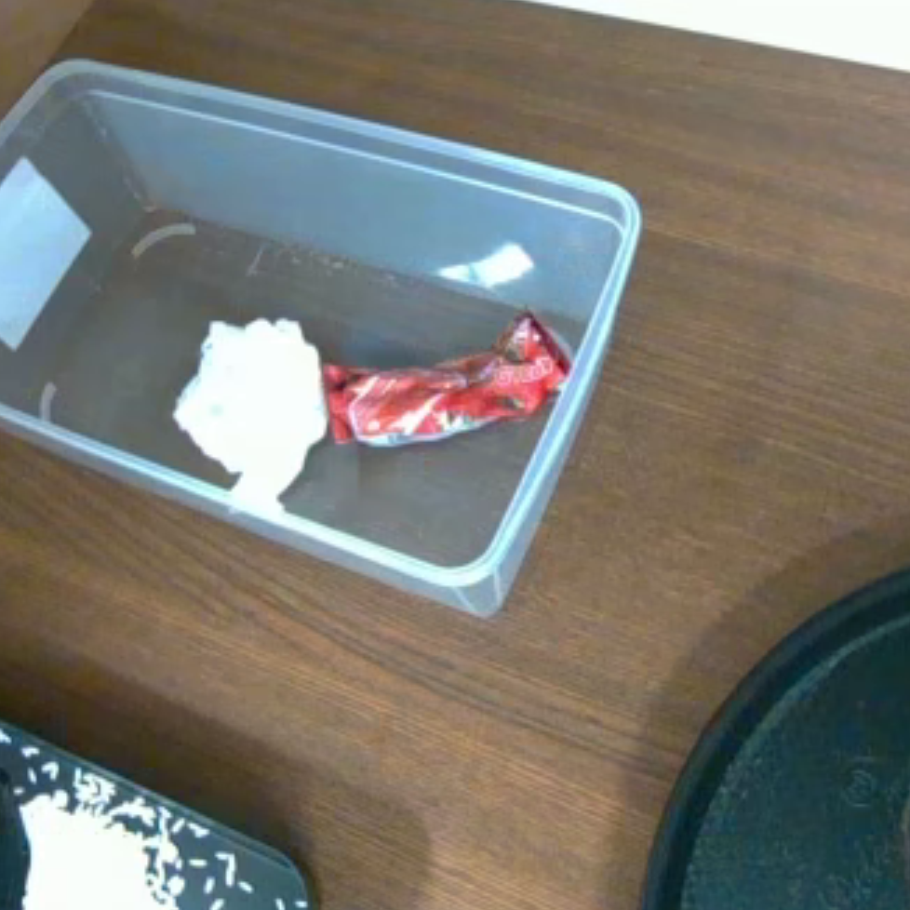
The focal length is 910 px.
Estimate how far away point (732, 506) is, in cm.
42.3
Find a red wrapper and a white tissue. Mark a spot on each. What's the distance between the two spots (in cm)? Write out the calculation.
Red wrapper: pixel (428, 403), depth: about 43.0 cm
White tissue: pixel (249, 414), depth: about 44.4 cm
Gap across the image: about 8.8 cm
Depth gap = 44.4 - 43.0 = 1.4 cm
Total distance = sqrt(gap across the image^2 + depth gap^2) = sqrt(8.8^2 + 1.4^2) = 8.9 cm
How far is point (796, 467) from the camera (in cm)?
42.7
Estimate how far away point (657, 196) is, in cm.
49.8
